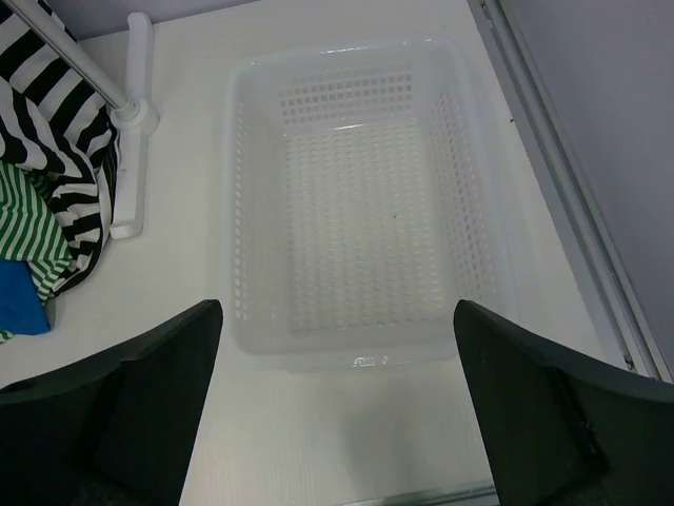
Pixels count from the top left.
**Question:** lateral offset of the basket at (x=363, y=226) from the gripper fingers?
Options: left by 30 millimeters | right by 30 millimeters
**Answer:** right by 30 millimeters

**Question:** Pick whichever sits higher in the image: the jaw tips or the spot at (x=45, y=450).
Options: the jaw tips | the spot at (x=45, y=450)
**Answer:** the jaw tips

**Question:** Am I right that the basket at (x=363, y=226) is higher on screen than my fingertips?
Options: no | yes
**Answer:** yes

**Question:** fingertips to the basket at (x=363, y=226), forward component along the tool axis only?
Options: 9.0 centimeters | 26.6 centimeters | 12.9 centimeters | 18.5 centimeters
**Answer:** 26.6 centimeters

